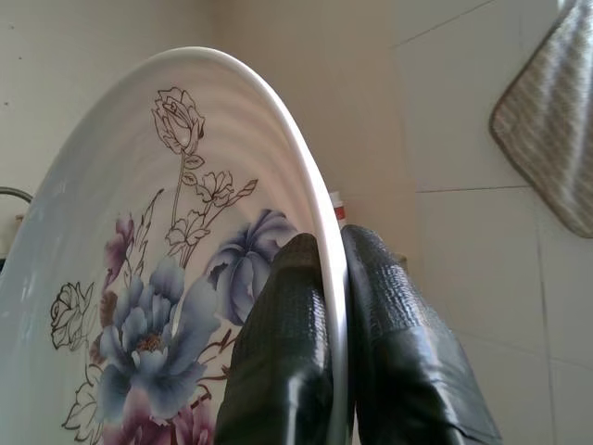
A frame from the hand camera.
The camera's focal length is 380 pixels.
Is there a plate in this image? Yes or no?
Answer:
yes
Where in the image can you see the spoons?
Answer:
not found
